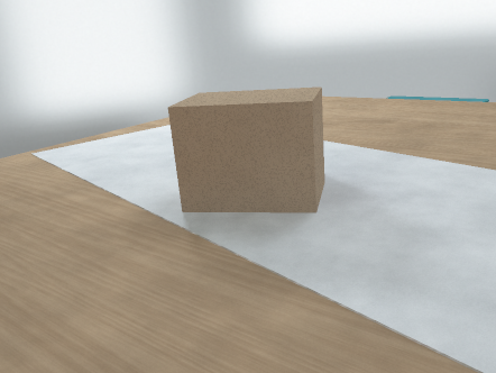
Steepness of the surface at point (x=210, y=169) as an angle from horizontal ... 90°
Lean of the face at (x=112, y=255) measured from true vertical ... 90°
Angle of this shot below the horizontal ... 18°
